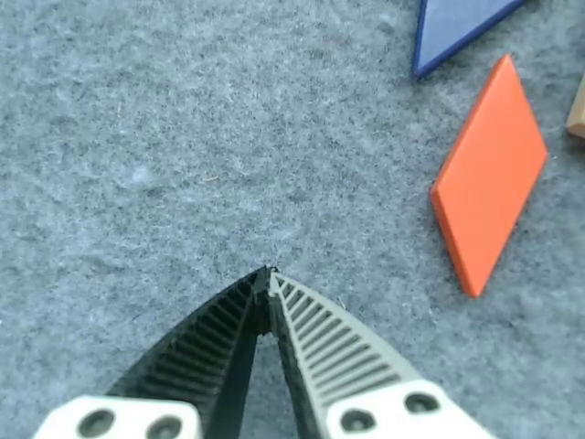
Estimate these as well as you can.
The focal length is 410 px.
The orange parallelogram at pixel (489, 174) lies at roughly 124 millimeters from the camera.
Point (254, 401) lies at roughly 130 millimeters from the camera.
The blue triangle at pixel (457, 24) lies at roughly 128 millimeters from the camera.
